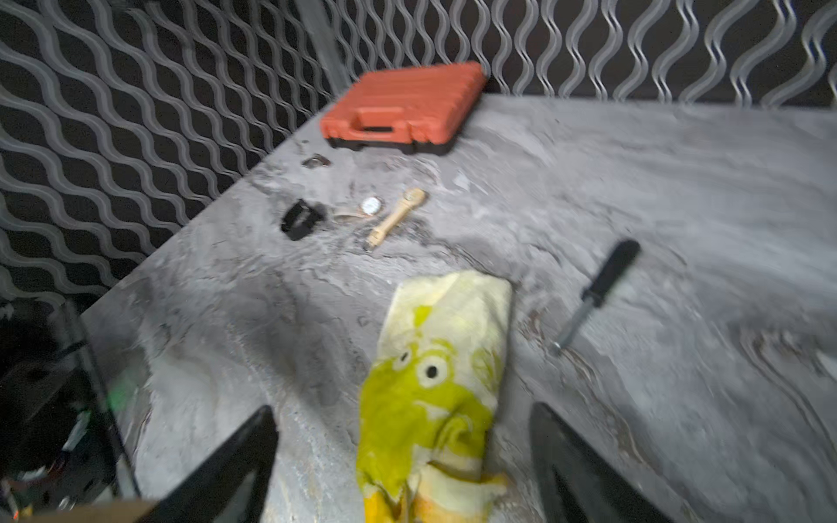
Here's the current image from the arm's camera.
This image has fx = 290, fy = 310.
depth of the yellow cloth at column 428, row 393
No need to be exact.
22 cm
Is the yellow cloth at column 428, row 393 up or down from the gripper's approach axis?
Down
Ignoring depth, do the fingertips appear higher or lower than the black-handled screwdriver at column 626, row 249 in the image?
Lower
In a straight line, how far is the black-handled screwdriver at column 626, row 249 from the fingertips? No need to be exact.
29 cm
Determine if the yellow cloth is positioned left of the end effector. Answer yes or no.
No
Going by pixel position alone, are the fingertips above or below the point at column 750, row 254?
Below
